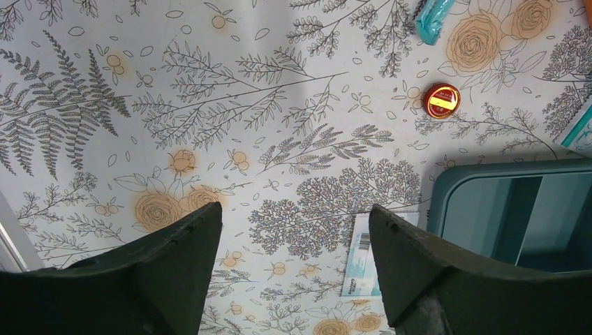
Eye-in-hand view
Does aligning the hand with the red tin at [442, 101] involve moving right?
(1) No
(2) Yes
(2)
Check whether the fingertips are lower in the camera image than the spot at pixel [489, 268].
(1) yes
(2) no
(2)
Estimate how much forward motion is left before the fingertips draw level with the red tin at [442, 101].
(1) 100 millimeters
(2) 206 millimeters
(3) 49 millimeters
(1)
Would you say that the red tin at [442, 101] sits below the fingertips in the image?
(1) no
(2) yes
(1)
